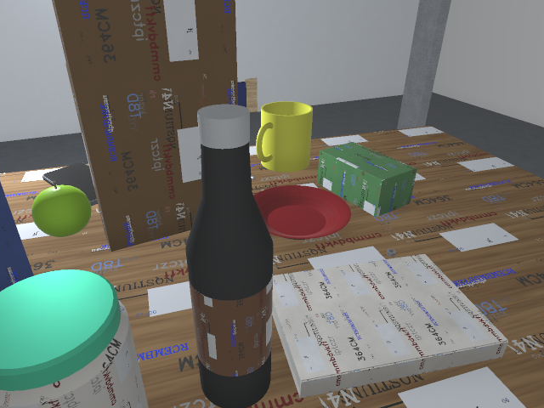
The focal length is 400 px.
> Report the depth value at the box at (366, 178). I need it in cm. Tell me briefly.
Roughly 56.8 cm from the viewpoint.
> which one is more distant the book at (376, 324) or the bottle at (230, 266)
Tell me briefly.
The book lies farther out.
> In this picture, how far from the camera is the spot at pixel (8, 359)? I need it in cm. Tell me briefly.
It's about 18.4 cm away.
> Along the viewing direction, how far away is the mug at (285, 136)? I need it in cm. Tell me briefly.
That's 67.2 cm.
> Please estimate how far the box at (366, 178) lies from the spot at pixel (207, 244). I need it in cm. Tell me briefly.
My estimate is 37.1 cm.
